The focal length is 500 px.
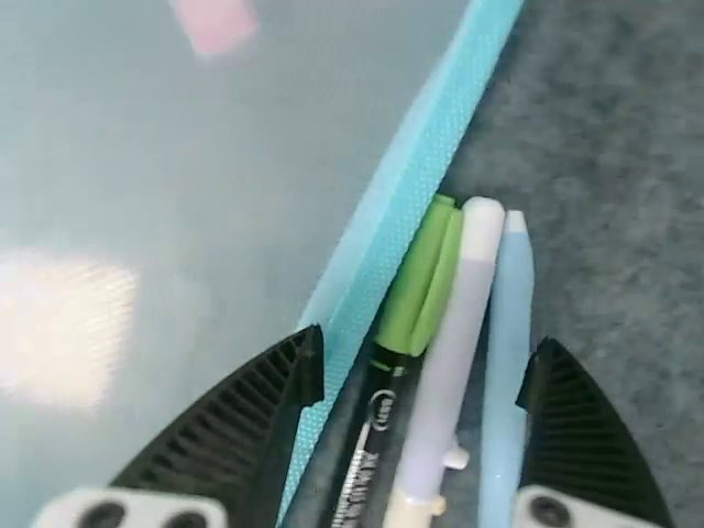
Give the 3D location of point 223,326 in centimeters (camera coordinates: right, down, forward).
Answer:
(-3.8, 2.1, 15.3)

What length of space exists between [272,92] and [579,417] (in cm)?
11.8

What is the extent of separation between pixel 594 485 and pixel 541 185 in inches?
3.62

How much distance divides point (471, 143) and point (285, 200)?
0.059 meters

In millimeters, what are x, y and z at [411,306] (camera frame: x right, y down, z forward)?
(19, 14, 144)

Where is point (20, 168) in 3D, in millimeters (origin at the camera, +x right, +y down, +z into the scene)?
(-100, -27, 153)

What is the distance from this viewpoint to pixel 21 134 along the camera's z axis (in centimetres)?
15.2

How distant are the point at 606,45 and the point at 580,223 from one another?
0.172ft

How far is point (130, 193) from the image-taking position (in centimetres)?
15.2

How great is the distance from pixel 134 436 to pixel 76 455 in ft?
0.066

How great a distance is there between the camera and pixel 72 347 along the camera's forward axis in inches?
6.12

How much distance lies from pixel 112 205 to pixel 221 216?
0.033 meters

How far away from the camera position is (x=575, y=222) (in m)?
0.149

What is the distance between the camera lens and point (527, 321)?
144 millimetres

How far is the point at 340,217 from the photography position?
0.151 m

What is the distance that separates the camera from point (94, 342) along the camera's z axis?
155mm

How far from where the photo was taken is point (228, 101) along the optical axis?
151 mm

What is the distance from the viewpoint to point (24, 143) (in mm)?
152
